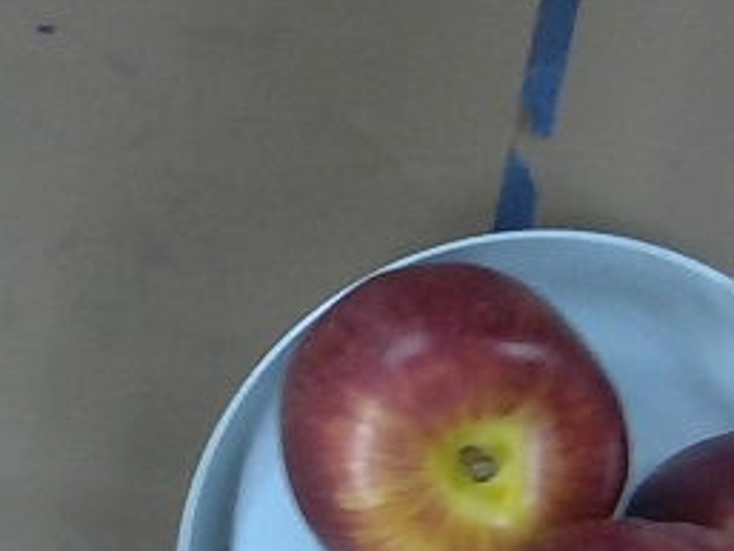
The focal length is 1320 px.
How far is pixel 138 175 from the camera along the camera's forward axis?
331mm

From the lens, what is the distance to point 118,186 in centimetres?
33.0

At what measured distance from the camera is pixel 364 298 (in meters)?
0.289

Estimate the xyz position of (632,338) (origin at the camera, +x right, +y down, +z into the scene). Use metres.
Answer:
(0.067, 0.016, 0.344)

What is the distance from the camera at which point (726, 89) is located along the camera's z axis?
348mm

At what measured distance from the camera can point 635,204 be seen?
0.347m

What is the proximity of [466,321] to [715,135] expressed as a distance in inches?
4.12

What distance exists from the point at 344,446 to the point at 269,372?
5.5cm

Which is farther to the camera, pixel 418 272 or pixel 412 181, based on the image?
pixel 412 181

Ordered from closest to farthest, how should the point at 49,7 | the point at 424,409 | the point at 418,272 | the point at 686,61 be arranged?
the point at 424,409, the point at 418,272, the point at 49,7, the point at 686,61

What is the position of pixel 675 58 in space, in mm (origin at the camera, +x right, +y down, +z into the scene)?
(77, -55, 346)

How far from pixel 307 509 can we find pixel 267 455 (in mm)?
48

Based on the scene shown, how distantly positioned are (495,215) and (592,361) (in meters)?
0.066

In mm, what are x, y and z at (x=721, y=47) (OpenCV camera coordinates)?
(89, -58, 347)

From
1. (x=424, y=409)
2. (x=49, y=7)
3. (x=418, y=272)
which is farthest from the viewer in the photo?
(x=49, y=7)

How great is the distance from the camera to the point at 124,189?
330mm

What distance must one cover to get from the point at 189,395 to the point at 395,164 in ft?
0.259

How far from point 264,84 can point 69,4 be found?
0.053 m

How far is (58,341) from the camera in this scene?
331 mm

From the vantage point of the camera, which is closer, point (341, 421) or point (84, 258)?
point (341, 421)

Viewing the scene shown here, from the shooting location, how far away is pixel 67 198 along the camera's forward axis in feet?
1.078

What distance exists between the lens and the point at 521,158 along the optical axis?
0.343m

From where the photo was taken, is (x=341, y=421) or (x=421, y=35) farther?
(x=421, y=35)
